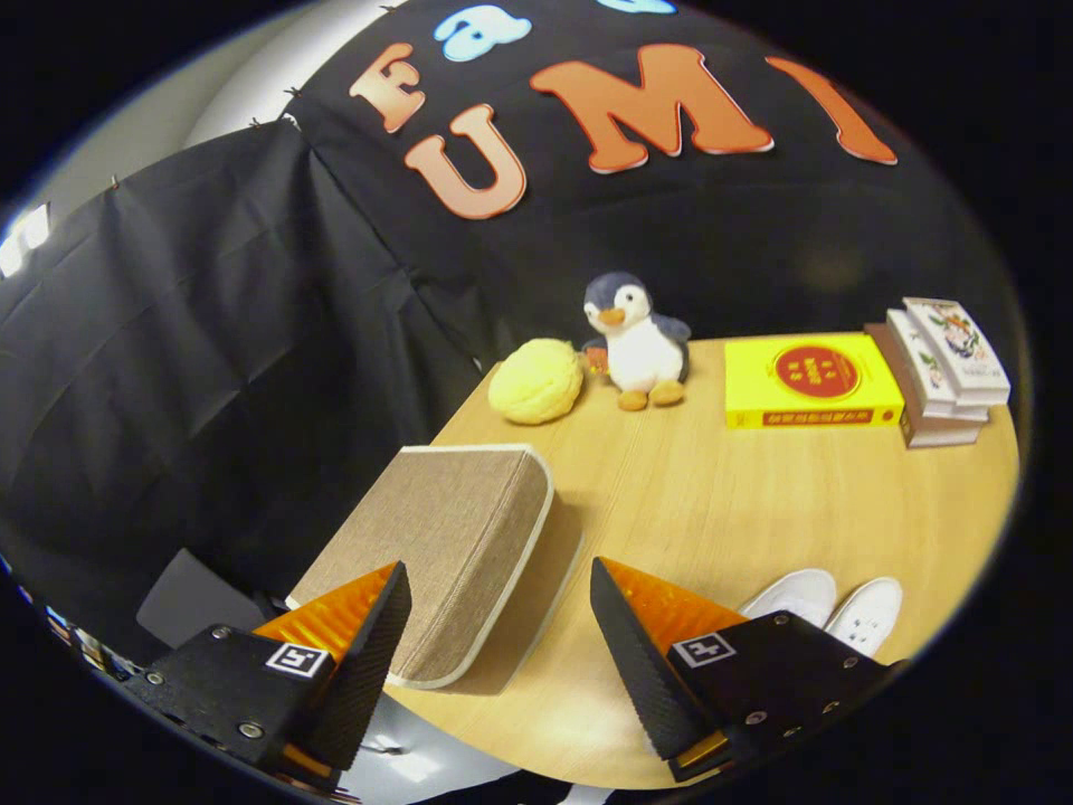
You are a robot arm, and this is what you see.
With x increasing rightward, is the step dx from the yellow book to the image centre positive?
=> no
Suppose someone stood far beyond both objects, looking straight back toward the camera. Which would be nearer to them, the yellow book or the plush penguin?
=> the plush penguin
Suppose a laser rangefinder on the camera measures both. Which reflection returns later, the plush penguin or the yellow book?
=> the plush penguin
